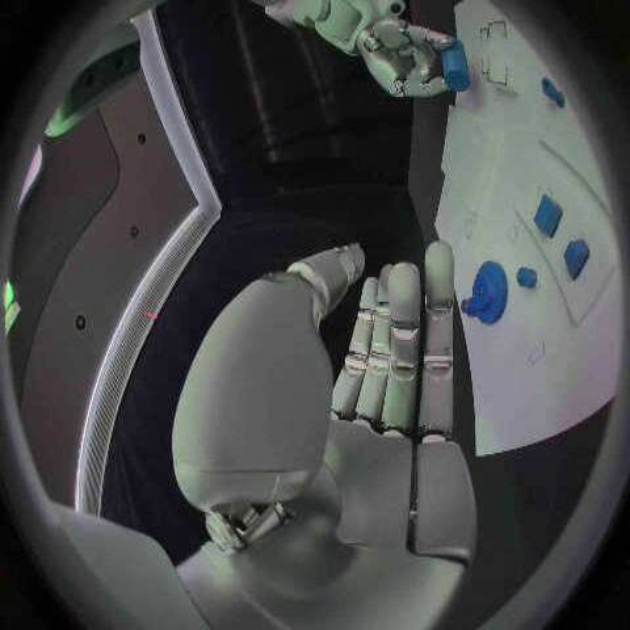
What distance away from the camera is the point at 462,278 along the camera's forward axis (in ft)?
0.734

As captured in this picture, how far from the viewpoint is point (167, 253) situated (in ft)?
3.231

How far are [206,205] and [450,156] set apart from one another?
158.7 cm

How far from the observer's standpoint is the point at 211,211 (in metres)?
1.250

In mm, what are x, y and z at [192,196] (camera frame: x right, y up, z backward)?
(-985, 752, -1102)

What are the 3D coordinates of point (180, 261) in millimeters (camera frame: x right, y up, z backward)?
(-995, 310, -1067)

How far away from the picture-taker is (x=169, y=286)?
1005mm

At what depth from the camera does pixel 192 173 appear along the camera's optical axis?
1.047 meters

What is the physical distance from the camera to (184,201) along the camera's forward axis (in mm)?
1061

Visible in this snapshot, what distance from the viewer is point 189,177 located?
1039 mm

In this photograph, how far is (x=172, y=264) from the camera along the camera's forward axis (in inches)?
40.16

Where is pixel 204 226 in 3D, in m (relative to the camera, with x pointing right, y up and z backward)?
(-0.898, 0.564, -1.201)

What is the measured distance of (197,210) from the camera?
1.157m
